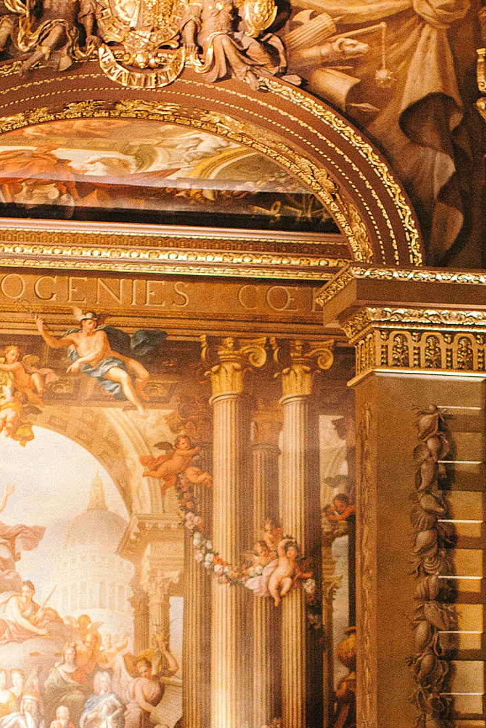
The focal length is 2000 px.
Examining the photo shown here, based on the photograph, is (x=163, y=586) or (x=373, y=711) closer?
(x=373, y=711)

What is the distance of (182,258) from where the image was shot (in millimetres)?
29361

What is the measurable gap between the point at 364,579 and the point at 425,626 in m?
0.84

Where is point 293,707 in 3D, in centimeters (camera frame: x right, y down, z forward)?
(72, 494, 2842)

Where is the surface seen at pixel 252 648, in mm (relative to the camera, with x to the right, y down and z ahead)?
(140, 4111, 28690)

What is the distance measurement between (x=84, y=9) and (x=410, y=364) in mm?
4856

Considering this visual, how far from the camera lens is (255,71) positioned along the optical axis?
20.7 meters

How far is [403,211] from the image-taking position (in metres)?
20.5

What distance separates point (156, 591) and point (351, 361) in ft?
14.7

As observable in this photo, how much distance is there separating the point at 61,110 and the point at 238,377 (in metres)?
9.15

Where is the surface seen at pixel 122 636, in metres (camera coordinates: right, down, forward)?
(-1.73, 3.93, 28.64)

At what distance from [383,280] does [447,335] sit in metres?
0.87

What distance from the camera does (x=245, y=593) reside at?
94.6 feet

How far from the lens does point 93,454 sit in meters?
29.1

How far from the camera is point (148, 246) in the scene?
29.3 m

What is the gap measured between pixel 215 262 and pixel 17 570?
5.33 meters

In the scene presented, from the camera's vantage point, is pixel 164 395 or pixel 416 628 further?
pixel 164 395

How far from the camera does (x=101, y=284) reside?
1160 inches

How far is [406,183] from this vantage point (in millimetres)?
20632

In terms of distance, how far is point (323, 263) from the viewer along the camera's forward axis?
97.0 ft

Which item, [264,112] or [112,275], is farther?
[112,275]
